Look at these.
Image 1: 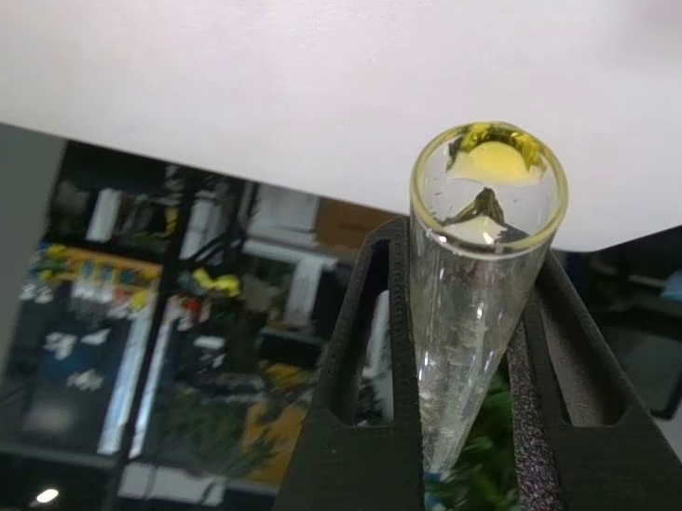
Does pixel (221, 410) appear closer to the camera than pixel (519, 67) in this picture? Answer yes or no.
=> no
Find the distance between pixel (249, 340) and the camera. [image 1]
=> 288 centimetres
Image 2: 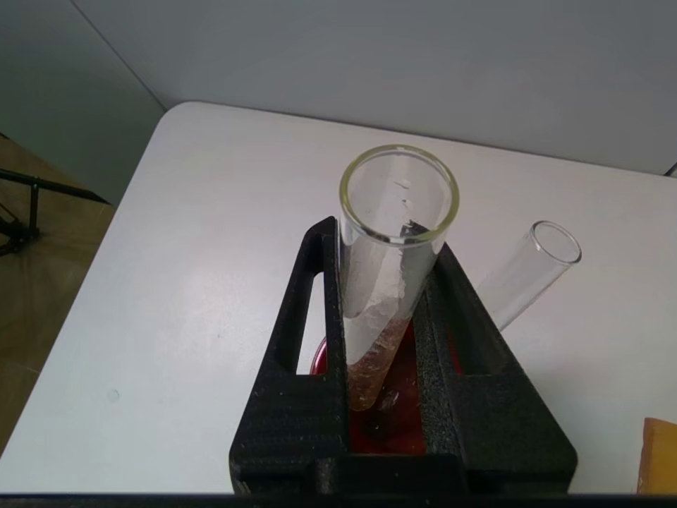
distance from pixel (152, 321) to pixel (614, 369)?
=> 31 centimetres
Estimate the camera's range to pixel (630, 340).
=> 28 centimetres
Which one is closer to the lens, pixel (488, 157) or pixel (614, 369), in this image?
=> pixel (614, 369)
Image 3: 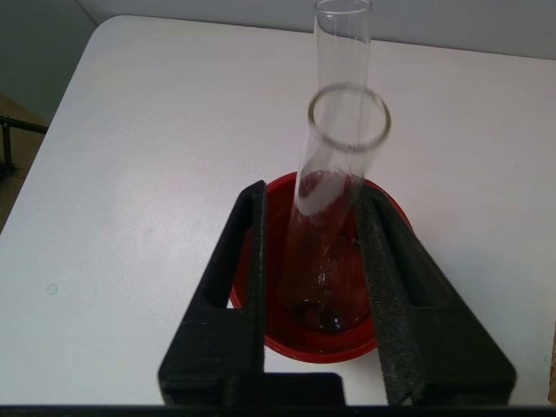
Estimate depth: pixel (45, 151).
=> 31 centimetres
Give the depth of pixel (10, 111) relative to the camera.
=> 136 centimetres
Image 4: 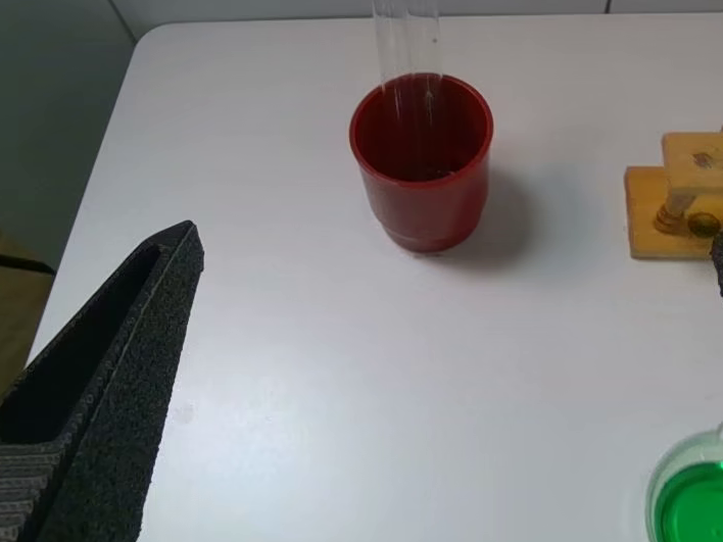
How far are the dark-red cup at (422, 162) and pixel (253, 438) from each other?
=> 21 centimetres
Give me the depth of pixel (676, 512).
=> 34 centimetres
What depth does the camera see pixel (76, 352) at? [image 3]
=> 26 centimetres
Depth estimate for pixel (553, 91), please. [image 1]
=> 23 centimetres
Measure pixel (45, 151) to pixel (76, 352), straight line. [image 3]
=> 17 centimetres
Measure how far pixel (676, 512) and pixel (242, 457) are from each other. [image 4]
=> 25 centimetres
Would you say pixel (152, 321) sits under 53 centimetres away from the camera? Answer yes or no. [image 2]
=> yes
